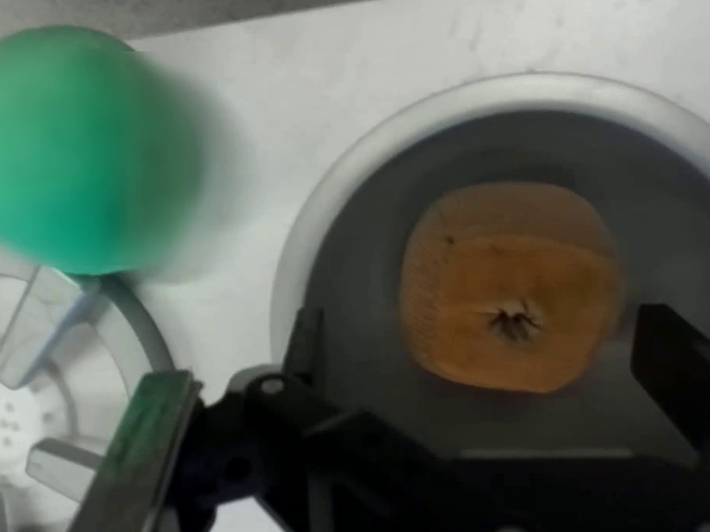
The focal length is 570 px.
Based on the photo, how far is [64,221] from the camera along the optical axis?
0.482 ft

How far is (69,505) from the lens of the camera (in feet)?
0.720

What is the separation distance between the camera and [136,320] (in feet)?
0.640

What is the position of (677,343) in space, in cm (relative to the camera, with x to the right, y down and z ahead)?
(8.0, 1.9, 13.7)

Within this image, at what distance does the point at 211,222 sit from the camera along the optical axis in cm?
19.5

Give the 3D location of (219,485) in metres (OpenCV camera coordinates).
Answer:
(-0.027, 0.043, 0.113)

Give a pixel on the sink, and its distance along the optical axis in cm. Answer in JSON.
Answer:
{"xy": [694, 222], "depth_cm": 16.5}

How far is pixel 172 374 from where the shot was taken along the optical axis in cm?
11.9

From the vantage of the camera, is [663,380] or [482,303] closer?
[663,380]

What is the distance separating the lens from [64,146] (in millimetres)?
141

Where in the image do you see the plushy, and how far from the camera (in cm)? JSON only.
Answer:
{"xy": [512, 291], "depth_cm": 16.8}

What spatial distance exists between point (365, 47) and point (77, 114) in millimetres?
85

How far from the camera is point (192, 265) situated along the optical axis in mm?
198

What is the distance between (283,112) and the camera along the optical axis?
7.30 inches

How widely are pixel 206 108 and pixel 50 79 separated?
5.5cm

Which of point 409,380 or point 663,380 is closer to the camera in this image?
point 663,380

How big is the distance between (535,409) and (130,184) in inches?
5.63

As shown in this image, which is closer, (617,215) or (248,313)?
(617,215)

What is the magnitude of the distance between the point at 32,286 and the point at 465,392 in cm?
14.4
